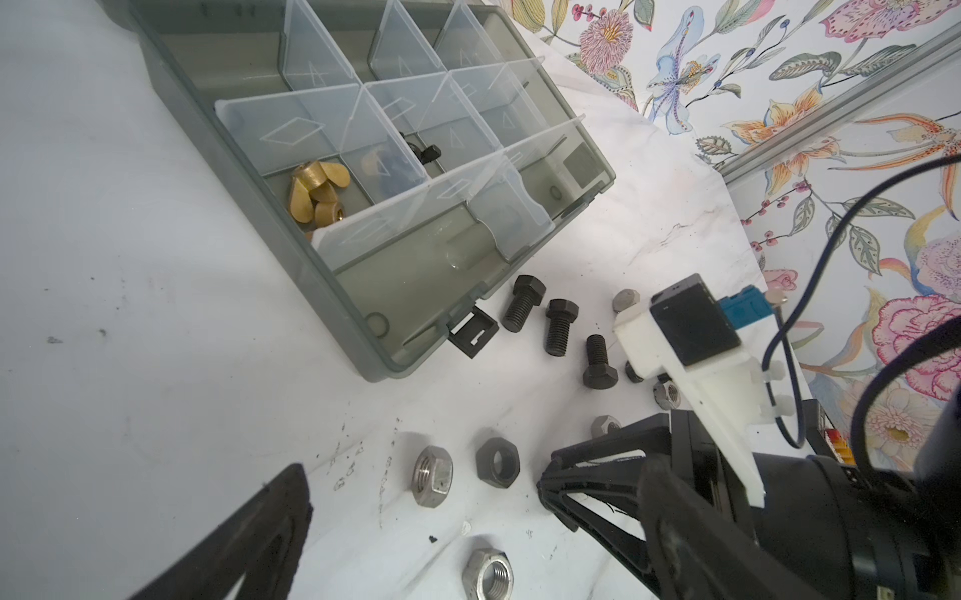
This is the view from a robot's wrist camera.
Input: how far forward must the claw go to be level with the silver nut at (x=432, y=482)
A) 2.3 cm
B) 4.8 cm
C) 3.4 cm
Output: B) 4.8 cm
Input: How much further along its pointing direction must the tool tip go to reach the level of the black nut at (x=498, y=459)?
A) 7.9 cm
B) 11.5 cm
Output: A) 7.9 cm
Input: Does the black nut at (x=498, y=459) appear on the left or right relative to the tool tip?
A) left
B) right
Output: B) right
Input: what's the side-to-side gap from the fingers to the silver nut at (x=432, y=482)
A) 2.0 cm left
B) 2.0 cm right
Output: A) 2.0 cm left
